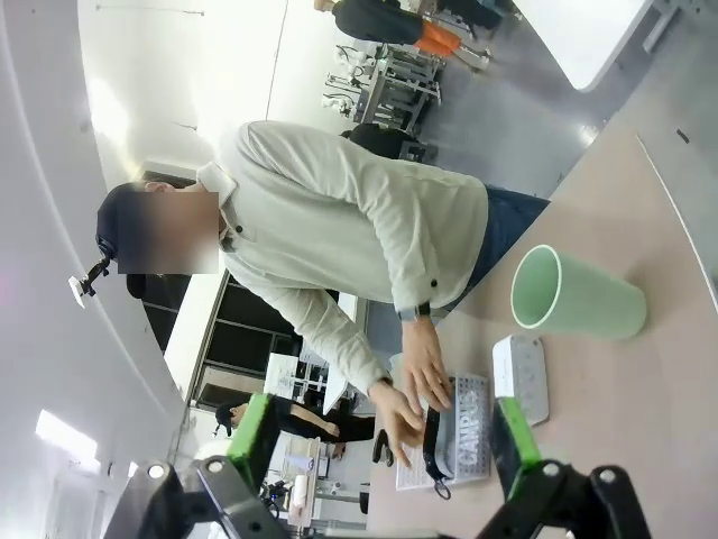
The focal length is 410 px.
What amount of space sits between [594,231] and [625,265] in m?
0.10

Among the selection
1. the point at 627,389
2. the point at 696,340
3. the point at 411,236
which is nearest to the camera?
the point at 696,340

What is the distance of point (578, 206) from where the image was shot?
2.009 feet

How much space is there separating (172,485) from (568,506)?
0.10 m

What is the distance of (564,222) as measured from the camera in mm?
650

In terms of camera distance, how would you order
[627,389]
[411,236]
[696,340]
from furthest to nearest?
[411,236], [627,389], [696,340]

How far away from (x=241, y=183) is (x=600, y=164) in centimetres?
68.4

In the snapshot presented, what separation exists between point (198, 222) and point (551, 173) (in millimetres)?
1734

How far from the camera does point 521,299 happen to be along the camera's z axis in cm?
42.9

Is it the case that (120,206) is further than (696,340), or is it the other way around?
(120,206)

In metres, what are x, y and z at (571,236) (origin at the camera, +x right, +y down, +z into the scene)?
(0.373, -0.078, 0.626)

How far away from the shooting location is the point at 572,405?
55.3 centimetres

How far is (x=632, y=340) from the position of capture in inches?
17.57

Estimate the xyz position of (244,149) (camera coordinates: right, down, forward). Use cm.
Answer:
(-21.9, -26.8, 78.2)

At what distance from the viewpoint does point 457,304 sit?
1083 millimetres

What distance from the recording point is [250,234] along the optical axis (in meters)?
0.88

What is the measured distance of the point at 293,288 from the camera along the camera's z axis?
1.02 metres

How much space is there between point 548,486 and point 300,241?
83.4 centimetres

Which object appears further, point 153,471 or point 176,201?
point 176,201

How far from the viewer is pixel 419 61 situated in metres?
3.54

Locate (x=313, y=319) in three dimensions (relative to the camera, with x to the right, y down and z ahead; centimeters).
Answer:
(-9.7, 9.3, 102.6)

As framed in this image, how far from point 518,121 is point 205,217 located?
2110mm

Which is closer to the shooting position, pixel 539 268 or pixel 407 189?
pixel 539 268
